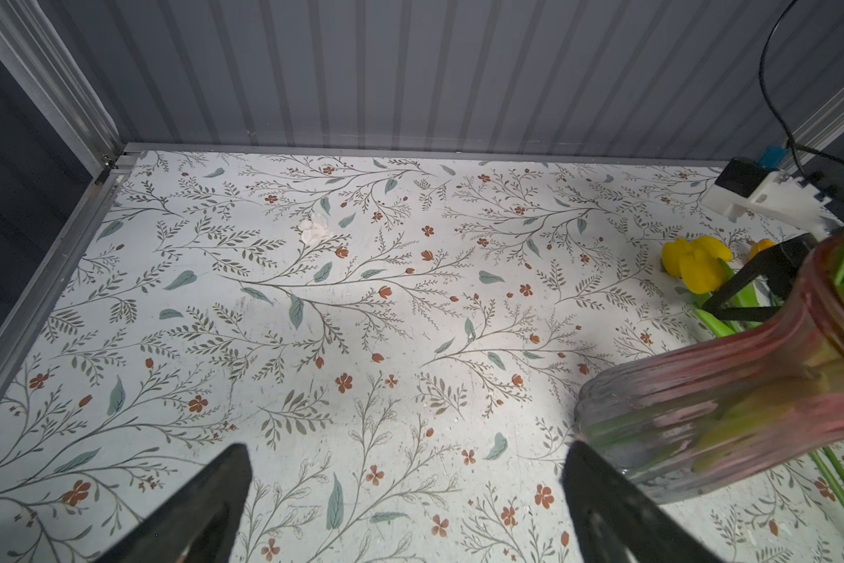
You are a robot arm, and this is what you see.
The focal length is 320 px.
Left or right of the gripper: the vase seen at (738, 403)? right
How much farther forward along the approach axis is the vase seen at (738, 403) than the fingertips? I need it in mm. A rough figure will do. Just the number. 69
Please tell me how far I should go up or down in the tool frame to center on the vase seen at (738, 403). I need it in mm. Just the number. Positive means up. -54
